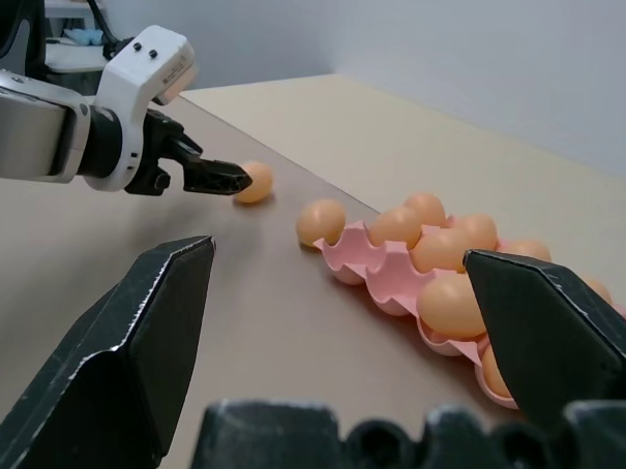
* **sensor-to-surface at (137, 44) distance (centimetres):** 28.8
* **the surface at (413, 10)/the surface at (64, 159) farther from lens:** surface at (413, 10)
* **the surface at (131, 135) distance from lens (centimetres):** 27.6
